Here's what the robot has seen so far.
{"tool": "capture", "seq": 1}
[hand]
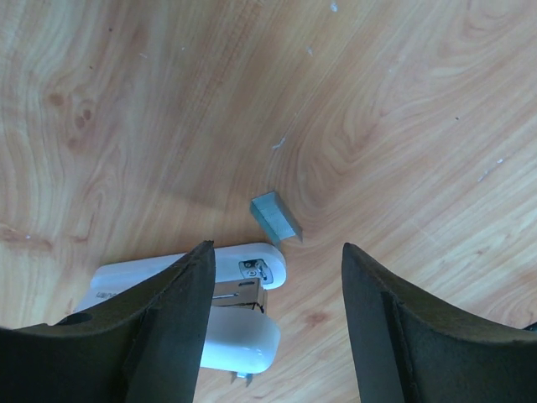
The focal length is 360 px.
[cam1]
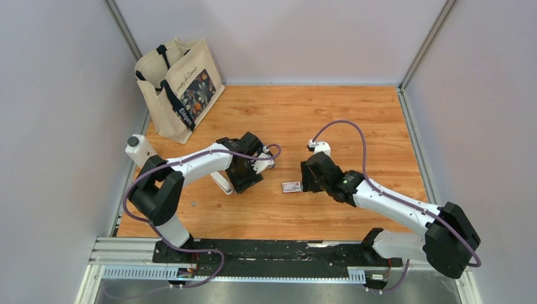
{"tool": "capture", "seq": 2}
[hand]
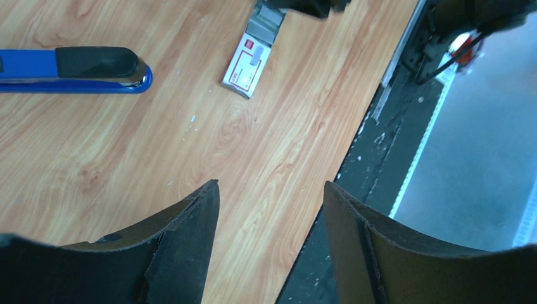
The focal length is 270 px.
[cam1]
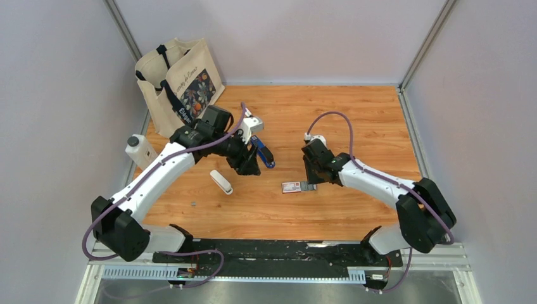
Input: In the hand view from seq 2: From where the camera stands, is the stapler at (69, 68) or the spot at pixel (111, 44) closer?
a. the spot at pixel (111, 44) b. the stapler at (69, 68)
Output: b
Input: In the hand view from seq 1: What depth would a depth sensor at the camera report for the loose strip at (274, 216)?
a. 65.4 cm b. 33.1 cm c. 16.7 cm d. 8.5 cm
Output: c
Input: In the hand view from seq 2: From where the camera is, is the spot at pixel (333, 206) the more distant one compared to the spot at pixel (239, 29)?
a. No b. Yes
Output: a
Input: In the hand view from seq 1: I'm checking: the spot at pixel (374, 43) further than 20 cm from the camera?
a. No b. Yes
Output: a
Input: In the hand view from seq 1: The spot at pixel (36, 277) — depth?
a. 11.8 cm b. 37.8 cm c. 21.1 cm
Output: c
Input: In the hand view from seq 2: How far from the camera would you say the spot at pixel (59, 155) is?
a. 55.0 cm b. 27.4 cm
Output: b
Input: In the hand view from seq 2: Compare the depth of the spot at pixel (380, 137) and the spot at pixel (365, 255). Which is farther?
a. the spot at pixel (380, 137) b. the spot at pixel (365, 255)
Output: a
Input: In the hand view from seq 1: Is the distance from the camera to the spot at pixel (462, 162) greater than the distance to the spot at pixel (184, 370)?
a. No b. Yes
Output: b
